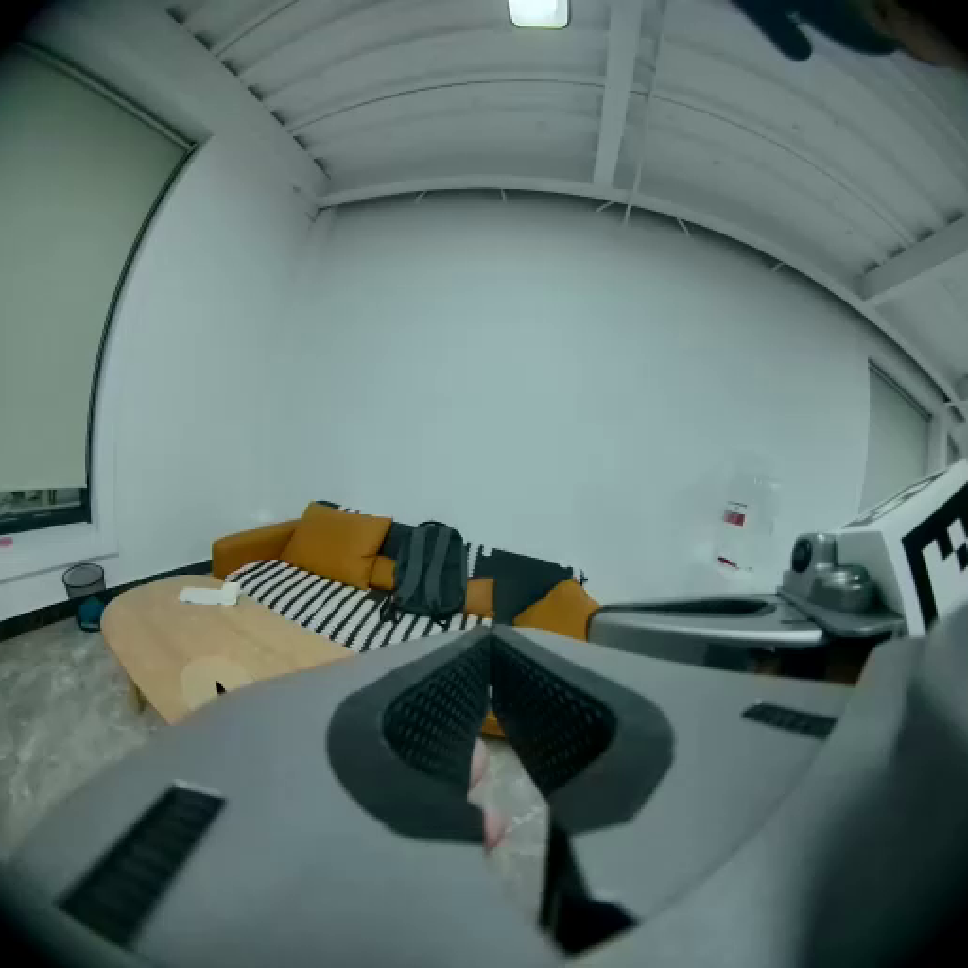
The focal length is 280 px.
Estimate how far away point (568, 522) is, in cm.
136.6
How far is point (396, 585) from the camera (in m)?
1.191
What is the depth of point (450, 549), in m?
1.322
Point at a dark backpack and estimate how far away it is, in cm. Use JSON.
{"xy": [430, 570], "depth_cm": 123.7}
